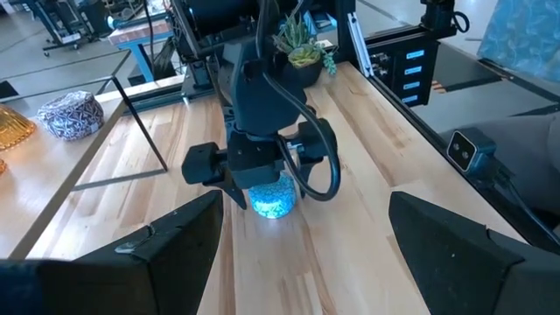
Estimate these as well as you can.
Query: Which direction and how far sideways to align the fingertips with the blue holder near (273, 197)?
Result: Maybe 2.2 cm to the left.
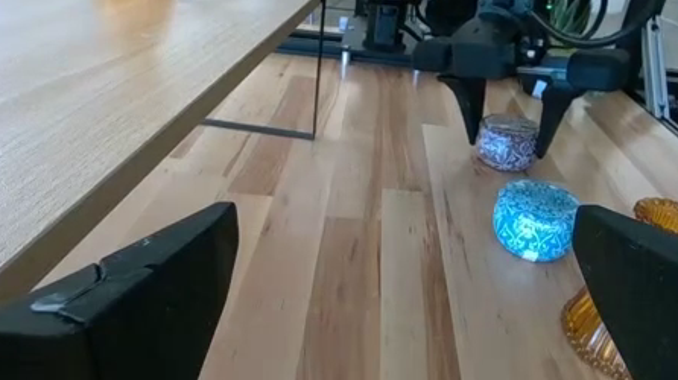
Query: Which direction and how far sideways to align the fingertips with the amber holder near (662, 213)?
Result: Maybe 14.7 cm to the right.
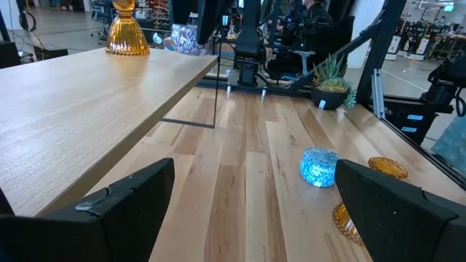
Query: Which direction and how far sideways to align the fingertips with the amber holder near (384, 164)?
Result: Maybe 15.4 cm to the right.
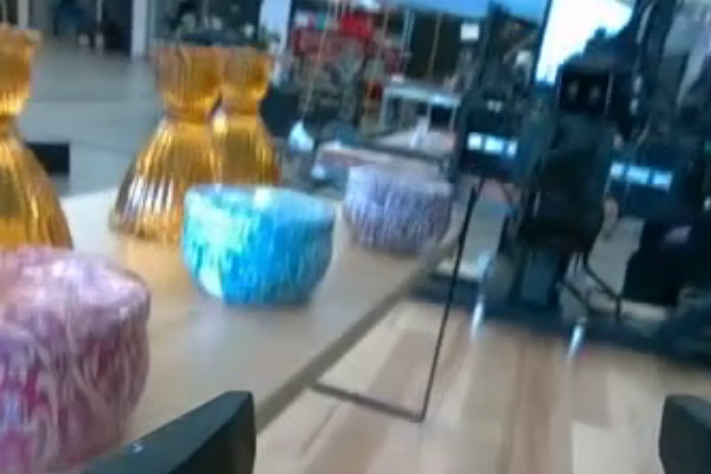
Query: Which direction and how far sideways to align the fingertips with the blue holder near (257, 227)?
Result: Maybe 6.6 cm to the left.
